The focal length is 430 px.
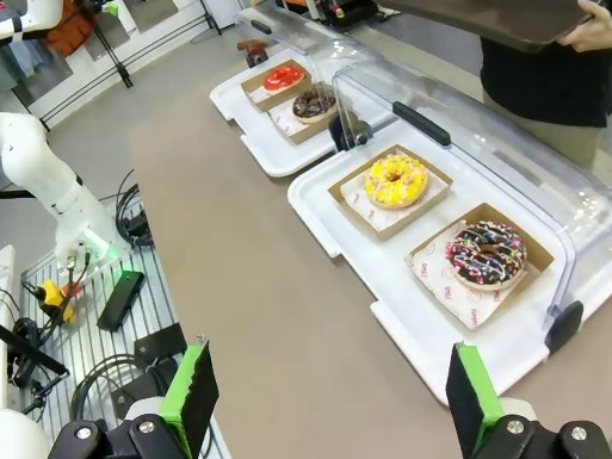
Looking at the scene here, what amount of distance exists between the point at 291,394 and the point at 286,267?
0.637 feet

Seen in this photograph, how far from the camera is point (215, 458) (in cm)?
61.3

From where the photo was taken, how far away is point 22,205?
3011 millimetres

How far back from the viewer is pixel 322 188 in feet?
2.269

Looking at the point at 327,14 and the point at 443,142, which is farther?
the point at 327,14

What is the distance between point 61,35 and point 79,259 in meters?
3.287

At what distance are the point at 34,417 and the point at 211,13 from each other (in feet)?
12.793

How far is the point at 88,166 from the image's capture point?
2.899 metres

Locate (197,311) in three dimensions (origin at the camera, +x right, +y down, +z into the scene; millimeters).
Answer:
(-163, 124, 627)

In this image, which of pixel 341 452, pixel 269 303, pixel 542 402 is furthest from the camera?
pixel 269 303

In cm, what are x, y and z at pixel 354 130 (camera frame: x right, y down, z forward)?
(7.9, -16.0, 68.3)

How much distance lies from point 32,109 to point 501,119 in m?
4.370

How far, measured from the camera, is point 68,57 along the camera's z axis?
3440mm

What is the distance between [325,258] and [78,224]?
0.665 metres

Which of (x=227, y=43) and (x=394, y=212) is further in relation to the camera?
(x=227, y=43)

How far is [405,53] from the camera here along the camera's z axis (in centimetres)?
260.7

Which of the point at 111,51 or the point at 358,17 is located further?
the point at 111,51

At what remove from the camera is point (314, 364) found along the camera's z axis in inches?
20.34

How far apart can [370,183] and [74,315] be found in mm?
764

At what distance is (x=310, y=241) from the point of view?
64.6 centimetres

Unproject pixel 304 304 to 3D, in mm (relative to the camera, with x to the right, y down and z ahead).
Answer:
(-2, 102, 578)

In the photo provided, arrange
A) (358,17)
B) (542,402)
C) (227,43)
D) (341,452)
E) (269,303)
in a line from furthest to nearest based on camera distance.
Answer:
1. (227,43)
2. (358,17)
3. (269,303)
4. (341,452)
5. (542,402)

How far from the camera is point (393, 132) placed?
719 mm
